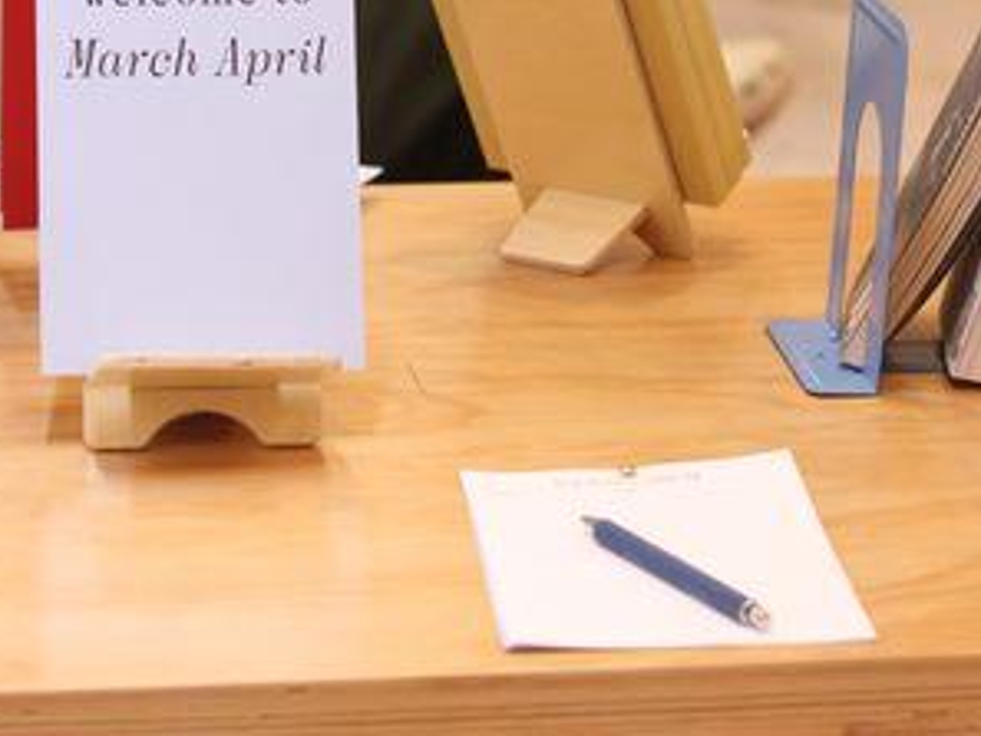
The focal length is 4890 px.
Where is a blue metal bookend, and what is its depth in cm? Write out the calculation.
Location: (840, 328)
Edge pixels: (834, 394), (883, 4)
Span in pixels = √((883 − 834)² + (394 − 4)²) = 393 px
Actual span ≈ 17.2 cm
Depth = focal length × actual span ÷ span in pixels = 4890 × 17.2 ÷ 393 = 214.0 cm
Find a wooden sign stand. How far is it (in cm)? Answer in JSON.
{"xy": [569, 107], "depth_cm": 226.8}
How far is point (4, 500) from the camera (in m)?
1.99
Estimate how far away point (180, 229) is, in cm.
204.1
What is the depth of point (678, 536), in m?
1.97
